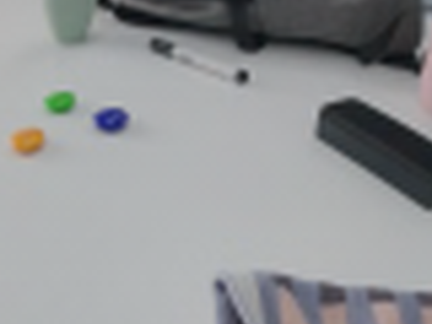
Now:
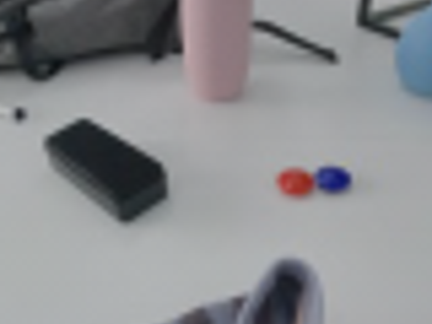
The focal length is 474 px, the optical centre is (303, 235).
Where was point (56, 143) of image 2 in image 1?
[335, 113]
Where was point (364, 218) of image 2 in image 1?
out of view
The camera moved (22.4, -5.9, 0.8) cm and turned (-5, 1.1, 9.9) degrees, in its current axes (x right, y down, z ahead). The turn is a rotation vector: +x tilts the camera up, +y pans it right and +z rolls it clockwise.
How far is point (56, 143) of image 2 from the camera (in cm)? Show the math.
In image 1: (335, 113)
Lens distortion: too large to triangulate
Depth ≈ 37.8 cm
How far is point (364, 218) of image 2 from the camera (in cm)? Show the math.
In image 1: out of view, so can't triangulate
Depth ≈ 38.4 cm
